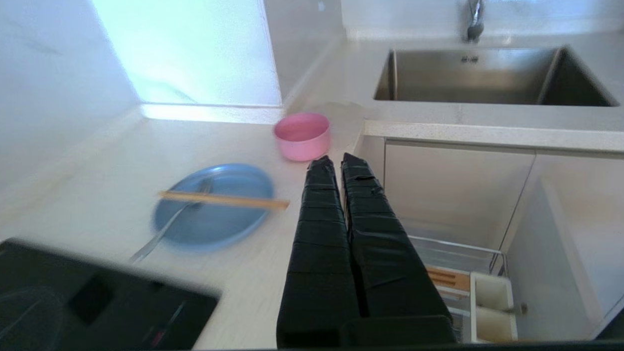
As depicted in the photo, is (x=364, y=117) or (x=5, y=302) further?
(x=364, y=117)

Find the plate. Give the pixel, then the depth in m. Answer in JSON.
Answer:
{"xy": [215, 215], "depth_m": 0.554}

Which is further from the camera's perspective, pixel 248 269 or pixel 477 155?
pixel 477 155

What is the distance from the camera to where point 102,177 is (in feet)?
2.315

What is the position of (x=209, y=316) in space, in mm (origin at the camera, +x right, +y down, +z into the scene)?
(-129, 178, 403)

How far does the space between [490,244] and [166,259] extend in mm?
814

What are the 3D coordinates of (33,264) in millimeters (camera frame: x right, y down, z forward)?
(-449, 144, 510)

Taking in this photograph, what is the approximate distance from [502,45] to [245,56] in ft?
2.689

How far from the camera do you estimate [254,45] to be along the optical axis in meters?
0.681

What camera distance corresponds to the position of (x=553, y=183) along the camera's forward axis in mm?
704

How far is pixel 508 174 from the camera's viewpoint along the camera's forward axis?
724 mm

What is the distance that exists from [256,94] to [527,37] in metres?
0.892

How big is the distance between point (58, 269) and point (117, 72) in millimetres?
542

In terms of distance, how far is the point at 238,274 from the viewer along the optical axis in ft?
1.486

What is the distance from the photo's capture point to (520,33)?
3.426 feet

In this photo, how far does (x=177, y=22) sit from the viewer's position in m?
0.697

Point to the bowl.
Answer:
(303,135)

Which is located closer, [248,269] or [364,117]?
[248,269]

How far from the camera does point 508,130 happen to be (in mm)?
646
